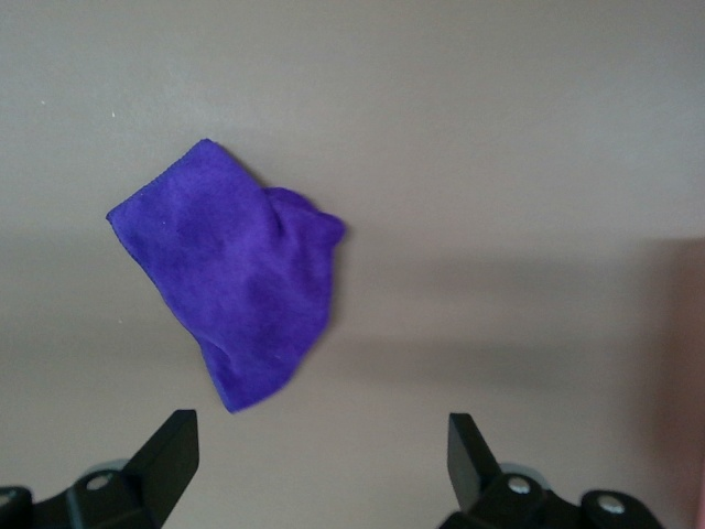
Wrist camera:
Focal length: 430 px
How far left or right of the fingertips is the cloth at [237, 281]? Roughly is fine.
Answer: Left: 0.08 metres.
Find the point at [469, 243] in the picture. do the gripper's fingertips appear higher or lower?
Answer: Lower.
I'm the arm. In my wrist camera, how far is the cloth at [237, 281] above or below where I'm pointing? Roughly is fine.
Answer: Up: 0.03 metres.
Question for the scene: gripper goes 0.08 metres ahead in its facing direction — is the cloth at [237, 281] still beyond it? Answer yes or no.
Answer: Yes.
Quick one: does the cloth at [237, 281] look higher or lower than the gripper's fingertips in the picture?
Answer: Higher.
